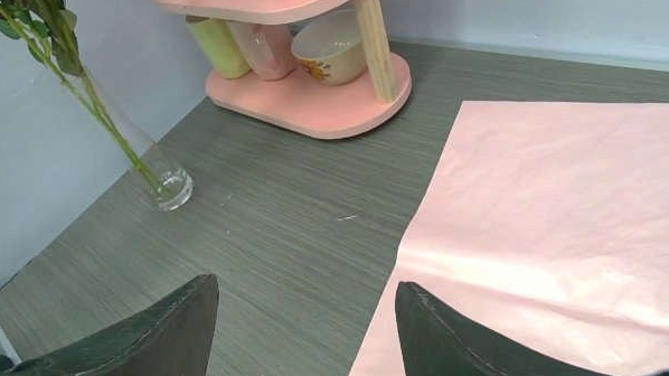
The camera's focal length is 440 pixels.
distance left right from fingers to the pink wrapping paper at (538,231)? right by 22 cm
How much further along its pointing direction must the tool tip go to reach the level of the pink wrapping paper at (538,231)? 19 cm
